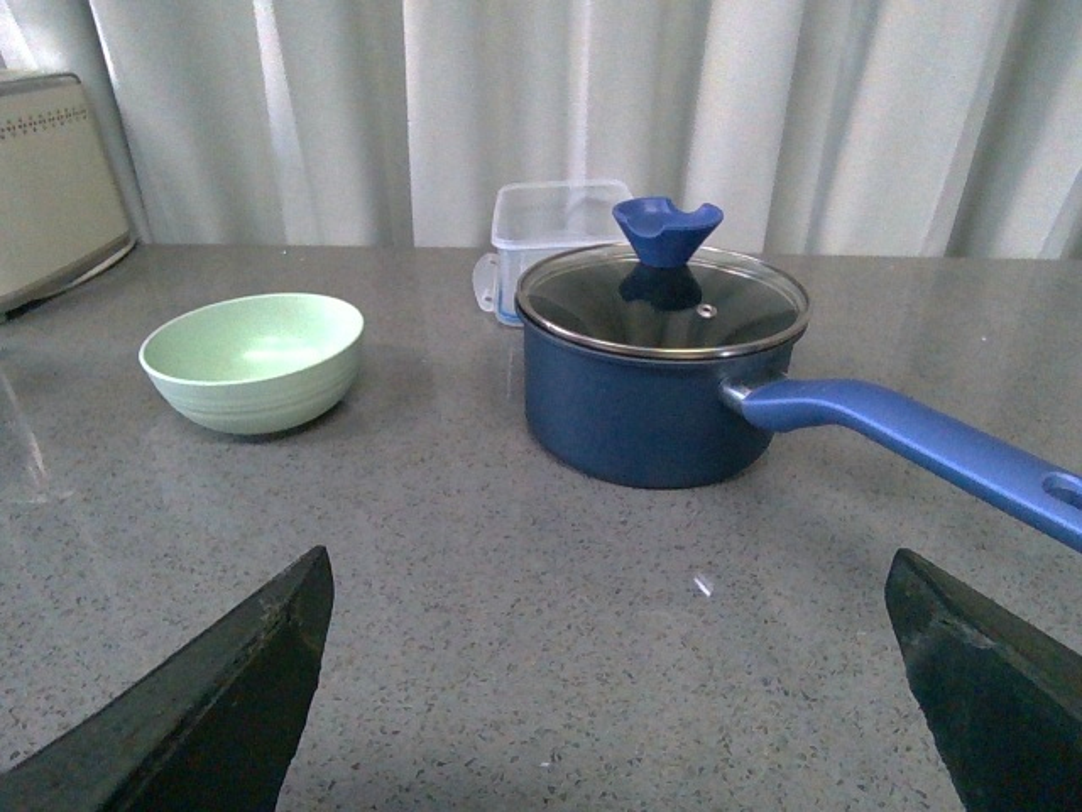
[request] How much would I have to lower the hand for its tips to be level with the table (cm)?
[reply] 16.7 cm
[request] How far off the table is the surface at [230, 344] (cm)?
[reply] 3.1 cm
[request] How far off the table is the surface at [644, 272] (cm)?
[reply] 10.4 cm
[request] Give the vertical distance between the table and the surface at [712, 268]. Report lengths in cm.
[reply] 9.9 cm
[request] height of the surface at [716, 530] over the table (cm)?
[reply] 0.0 cm
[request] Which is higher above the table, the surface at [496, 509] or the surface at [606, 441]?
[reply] The surface at [606, 441]
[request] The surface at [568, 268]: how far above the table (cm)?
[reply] 9.5 cm
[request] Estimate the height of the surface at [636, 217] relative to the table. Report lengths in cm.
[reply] 13.4 cm
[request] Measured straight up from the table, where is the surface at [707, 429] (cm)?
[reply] 4.4 cm
